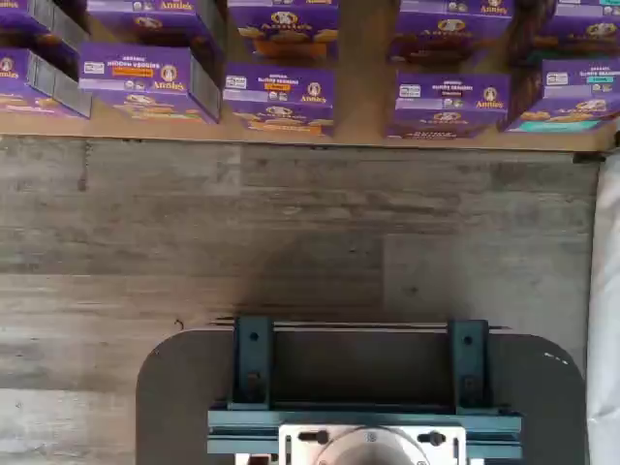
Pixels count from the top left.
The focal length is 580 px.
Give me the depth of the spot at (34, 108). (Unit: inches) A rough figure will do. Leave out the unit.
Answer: 35
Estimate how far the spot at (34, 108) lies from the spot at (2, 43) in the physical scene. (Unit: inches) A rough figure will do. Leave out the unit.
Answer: 4
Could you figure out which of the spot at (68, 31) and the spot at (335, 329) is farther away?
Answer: spot at (68, 31)
